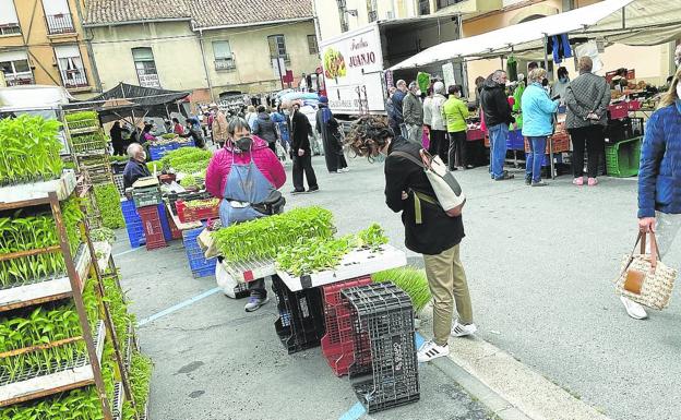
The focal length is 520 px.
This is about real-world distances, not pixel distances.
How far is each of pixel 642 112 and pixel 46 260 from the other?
11963 mm

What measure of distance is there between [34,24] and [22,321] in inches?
1399

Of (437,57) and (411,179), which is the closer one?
(411,179)

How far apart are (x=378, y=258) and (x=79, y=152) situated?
8.51 metres

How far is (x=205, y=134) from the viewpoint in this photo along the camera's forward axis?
29922mm

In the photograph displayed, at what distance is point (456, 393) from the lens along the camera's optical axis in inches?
141

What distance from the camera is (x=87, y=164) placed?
33.9ft

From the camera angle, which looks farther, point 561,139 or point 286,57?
point 286,57

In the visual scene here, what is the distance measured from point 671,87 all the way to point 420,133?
28.6 feet

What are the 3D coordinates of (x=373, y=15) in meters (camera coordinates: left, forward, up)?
(-1.69, 26.53, 9.85)

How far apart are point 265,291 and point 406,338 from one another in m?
2.63

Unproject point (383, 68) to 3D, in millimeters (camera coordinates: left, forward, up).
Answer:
(-1240, 15055, 4082)

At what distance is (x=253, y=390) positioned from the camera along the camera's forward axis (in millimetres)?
4004

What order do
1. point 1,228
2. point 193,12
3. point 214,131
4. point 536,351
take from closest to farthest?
point 1,228 < point 536,351 < point 214,131 < point 193,12

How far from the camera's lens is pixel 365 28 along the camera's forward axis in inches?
605

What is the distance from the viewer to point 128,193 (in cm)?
872

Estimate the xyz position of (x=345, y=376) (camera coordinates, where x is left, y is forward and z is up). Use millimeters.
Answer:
(-38, 4008, -1279)

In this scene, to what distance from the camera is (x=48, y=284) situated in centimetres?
261

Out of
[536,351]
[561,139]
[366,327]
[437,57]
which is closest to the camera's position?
[366,327]

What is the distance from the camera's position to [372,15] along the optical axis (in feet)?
87.3

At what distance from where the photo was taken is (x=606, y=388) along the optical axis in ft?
11.1

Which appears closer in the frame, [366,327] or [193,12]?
[366,327]

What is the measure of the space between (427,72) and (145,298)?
13.0 meters
